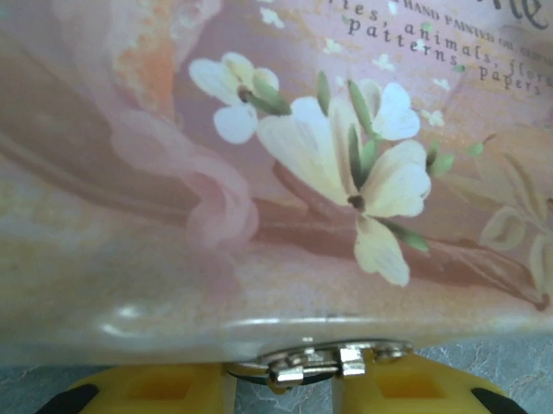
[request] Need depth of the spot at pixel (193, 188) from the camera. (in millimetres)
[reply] 42
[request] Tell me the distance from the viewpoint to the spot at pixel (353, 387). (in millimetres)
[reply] 65
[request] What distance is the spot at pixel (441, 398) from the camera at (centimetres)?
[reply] 6.0
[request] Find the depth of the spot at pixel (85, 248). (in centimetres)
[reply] 3.8
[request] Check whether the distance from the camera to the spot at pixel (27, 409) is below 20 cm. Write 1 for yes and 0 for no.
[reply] 1
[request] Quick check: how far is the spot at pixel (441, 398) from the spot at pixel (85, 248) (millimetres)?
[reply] 59
